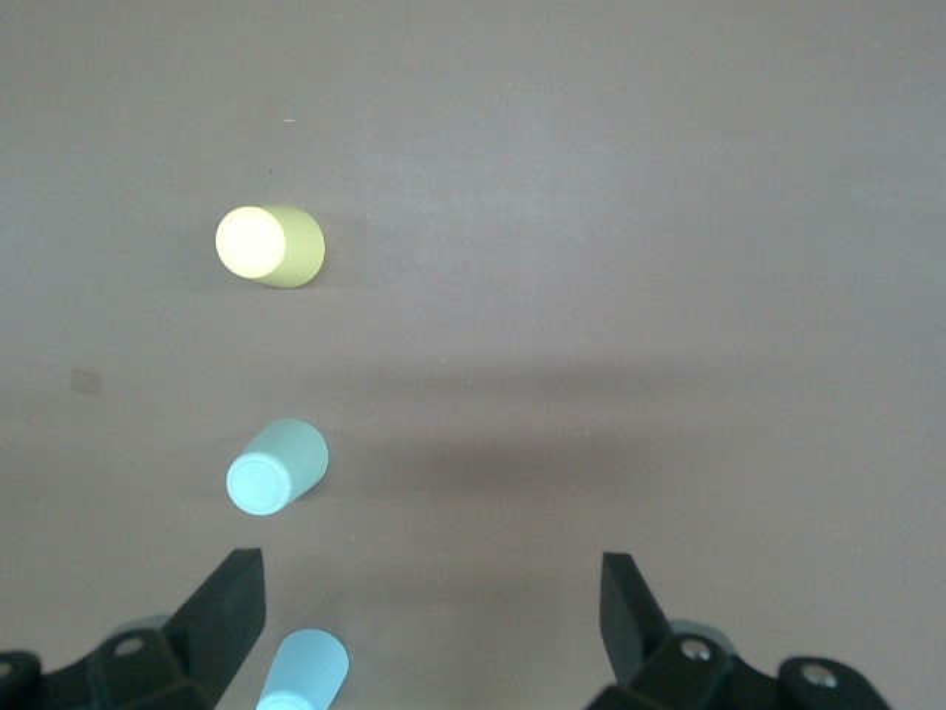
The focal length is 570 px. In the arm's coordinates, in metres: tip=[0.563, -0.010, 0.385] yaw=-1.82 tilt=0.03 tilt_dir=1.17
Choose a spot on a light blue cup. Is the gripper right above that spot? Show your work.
Light blue cup: at (284, 462)
Where the gripper would land: (474, 374)
Error right in the image ~ -0.160 m
Error up in the image ~ -0.063 m
Image right, in the arm's axes = (cos(yaw), sin(yaw)) = (cos(-1.82), sin(-1.82)) = (-0.247, -0.969)
Image up, in the arm's axes = (-sin(yaw), cos(yaw)) = (0.969, -0.247)
Move = error right * image right + error up * image up = -0.160 * (-0.247, -0.969) + (-0.063) * (0.969, -0.247) = (-0.022, 0.171) m
Target = tip + move = (0.563, -0.010) + (-0.022, 0.171) = (0.541, 0.161) m
Distance to move = sqrt((-0.022)**2 + 0.171**2) = 0.172 m
Lined up (within 0.02 m)? 0.172 >= 0.02, so no
